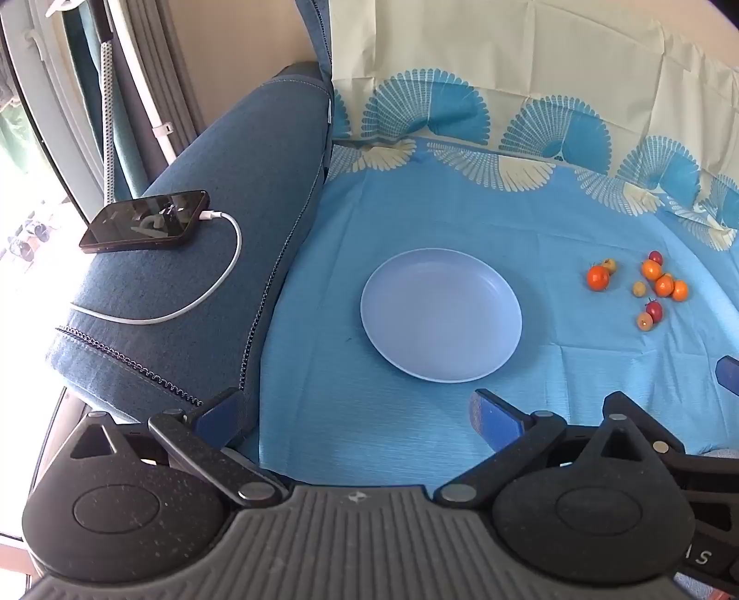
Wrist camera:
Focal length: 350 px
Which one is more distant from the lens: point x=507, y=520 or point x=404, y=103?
Point x=404, y=103.
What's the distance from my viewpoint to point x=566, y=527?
Around 44 mm.
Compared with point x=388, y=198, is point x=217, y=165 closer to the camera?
Yes.
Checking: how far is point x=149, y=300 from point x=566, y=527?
Around 321 mm.
